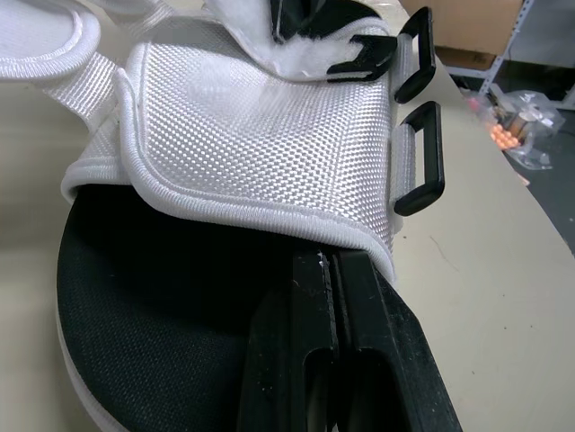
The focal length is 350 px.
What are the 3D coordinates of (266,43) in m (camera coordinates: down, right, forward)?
(-0.058, -0.008, 0.119)

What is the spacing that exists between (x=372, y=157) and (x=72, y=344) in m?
0.092

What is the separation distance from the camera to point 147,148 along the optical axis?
87mm

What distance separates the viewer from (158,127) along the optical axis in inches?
3.60

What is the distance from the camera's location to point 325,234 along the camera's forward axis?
0.249 feet

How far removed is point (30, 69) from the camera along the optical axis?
0.310 feet

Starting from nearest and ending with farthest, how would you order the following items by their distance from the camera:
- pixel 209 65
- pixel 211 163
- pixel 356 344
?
pixel 356 344, pixel 211 163, pixel 209 65

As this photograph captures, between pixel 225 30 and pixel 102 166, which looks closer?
pixel 102 166

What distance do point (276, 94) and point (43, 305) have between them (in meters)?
0.091

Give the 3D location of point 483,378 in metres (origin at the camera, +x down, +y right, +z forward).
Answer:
(0.047, 0.056, 0.100)

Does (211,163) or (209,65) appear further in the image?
(209,65)

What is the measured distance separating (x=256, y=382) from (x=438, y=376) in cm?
2.9

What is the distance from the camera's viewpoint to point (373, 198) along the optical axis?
92 millimetres

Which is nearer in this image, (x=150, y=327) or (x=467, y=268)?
(x=150, y=327)

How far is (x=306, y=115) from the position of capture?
10.0cm

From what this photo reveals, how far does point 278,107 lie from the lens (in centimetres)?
10.2

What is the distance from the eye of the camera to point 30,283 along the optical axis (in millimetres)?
103

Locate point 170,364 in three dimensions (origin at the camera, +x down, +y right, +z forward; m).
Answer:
(0.037, -0.030, 0.087)

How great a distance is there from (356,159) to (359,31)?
0.058 metres

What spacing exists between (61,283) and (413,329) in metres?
0.088

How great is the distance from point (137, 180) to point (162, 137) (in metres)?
0.014

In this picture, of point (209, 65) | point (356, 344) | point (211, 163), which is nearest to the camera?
point (356, 344)

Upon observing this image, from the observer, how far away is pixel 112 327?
90 millimetres
